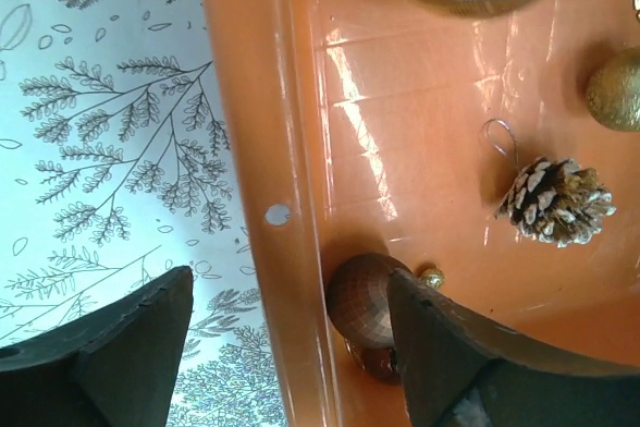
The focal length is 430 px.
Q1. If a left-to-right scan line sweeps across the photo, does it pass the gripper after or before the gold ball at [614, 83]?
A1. before

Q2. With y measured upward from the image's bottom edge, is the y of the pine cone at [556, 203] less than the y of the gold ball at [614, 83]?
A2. yes

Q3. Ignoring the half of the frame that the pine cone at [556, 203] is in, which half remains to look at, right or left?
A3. left

